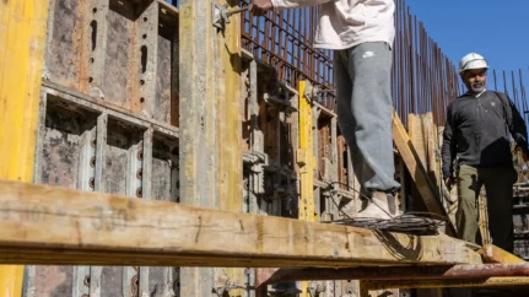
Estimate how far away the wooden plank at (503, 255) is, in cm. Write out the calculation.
Edges: (482, 258), (524, 260)
Actual span ≈ 26.3 cm
Apparent span = √((524 − 482)² + (260 − 258)²) = 42 px
Focal length ≈ 790 px
Distance from the camera = focal length × actual span ÷ apparent span = 790 × 26.3 ÷ 42 = 494.7 cm
